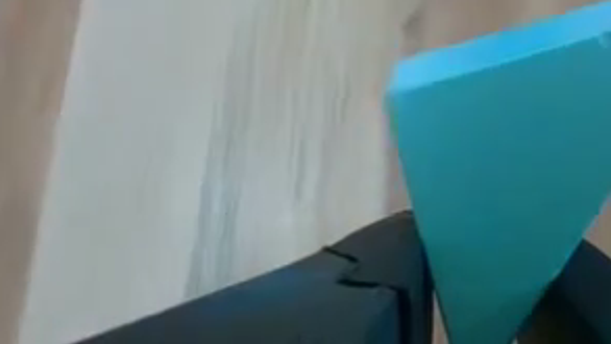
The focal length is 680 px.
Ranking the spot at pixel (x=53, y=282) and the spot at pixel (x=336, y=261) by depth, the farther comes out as the spot at pixel (x=53, y=282).
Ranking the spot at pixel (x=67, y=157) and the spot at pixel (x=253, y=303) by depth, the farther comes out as the spot at pixel (x=67, y=157).
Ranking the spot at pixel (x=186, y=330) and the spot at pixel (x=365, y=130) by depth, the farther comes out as the spot at pixel (x=365, y=130).
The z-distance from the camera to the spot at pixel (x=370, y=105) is 7 inches.
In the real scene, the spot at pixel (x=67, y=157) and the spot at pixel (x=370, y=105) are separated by 3 inches, point to point.
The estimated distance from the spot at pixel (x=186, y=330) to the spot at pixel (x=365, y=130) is 5 inches.
